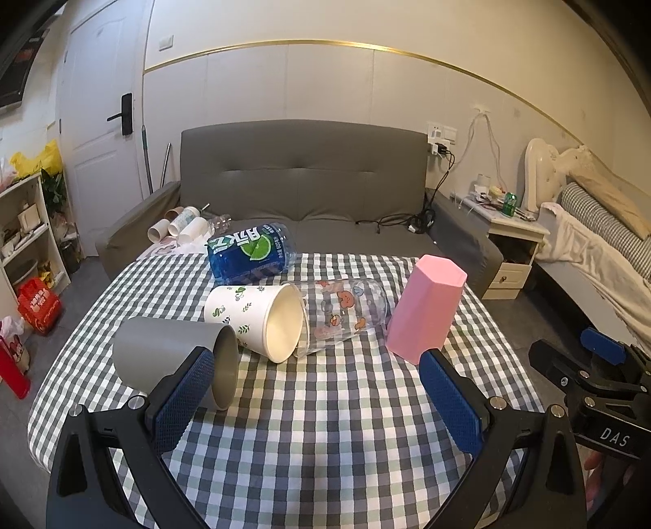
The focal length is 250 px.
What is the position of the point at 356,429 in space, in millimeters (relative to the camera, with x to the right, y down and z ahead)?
(33, 123, 176)

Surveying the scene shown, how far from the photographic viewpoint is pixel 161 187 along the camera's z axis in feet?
3.285

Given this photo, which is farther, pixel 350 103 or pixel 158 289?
pixel 350 103

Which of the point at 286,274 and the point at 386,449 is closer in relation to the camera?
the point at 386,449

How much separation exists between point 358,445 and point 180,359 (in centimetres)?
14.9

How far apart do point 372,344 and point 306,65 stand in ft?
3.930

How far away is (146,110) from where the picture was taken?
88.1 cm

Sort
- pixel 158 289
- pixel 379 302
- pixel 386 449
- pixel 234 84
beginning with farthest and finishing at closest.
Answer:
pixel 234 84
pixel 158 289
pixel 379 302
pixel 386 449

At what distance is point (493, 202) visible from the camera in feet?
3.215

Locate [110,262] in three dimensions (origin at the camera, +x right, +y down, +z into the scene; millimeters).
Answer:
(-719, -56, 661)

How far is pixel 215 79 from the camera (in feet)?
2.784

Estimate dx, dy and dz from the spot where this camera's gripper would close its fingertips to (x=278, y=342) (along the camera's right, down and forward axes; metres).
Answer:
(-0.034, 0.024, 0.089)

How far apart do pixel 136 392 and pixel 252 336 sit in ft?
0.457

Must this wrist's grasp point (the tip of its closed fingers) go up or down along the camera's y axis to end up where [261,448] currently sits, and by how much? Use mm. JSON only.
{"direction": "down", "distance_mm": 97}

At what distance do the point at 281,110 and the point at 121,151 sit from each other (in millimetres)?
983

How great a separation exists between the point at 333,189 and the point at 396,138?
0.378 metres

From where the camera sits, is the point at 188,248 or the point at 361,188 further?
the point at 361,188

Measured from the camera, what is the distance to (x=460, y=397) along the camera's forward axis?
2.69 inches

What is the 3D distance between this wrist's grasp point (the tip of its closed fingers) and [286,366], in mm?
114

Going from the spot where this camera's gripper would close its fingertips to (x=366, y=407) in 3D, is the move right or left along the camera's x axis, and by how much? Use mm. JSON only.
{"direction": "right", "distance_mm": 44}

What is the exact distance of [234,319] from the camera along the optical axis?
209 mm

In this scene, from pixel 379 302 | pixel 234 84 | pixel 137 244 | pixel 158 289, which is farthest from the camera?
pixel 234 84

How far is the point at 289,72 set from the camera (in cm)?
85.6

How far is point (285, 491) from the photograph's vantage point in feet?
0.424

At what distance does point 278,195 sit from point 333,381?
970 mm

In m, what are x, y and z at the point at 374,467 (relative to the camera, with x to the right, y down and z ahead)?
(0.044, 0.143, 0.147)

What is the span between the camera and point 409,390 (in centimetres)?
20.7
